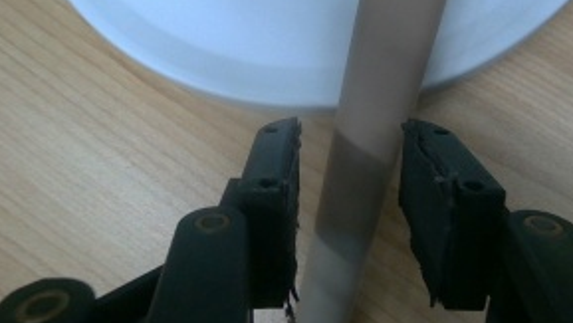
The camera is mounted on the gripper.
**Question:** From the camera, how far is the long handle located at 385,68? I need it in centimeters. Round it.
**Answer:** From the viewpoint of this photo, the long handle located at 385,68 is 9 cm away.

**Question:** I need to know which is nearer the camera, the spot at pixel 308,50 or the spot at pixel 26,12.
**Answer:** The nearer to the camera, of the spot at pixel 308,50 and the spot at pixel 26,12, is the spot at pixel 308,50.

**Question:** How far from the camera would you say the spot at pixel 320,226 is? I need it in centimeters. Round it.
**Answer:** The spot at pixel 320,226 sits 10 cm from the camera.

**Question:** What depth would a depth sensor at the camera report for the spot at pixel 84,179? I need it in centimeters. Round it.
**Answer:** The spot at pixel 84,179 lies at roughly 15 cm from the camera.

